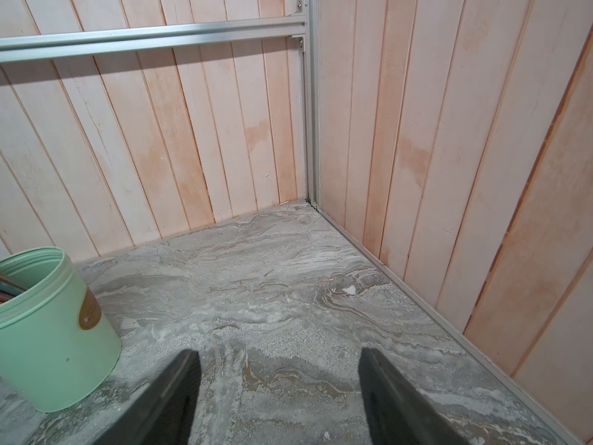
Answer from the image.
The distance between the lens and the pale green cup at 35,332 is twenty-four centimetres.
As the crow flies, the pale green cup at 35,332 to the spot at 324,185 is fifty-seven centimetres.
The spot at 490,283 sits thirty-four centimetres from the camera.
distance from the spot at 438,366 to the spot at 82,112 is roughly sixty-eight centimetres
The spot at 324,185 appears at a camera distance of sixty-six centimetres.
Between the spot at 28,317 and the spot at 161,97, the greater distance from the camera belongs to the spot at 161,97.
